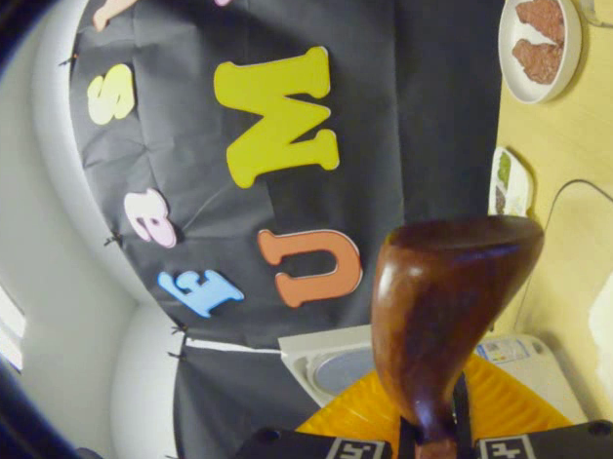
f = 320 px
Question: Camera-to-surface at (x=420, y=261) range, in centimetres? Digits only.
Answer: 6.0

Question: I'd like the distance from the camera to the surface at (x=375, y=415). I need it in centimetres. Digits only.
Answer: 8.8

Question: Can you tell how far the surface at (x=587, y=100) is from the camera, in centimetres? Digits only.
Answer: 21.3

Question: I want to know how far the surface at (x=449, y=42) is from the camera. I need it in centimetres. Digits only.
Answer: 54.9

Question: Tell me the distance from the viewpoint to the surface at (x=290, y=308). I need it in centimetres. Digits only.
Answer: 108.3

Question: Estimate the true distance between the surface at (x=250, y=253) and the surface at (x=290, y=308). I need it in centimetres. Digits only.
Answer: 26.0

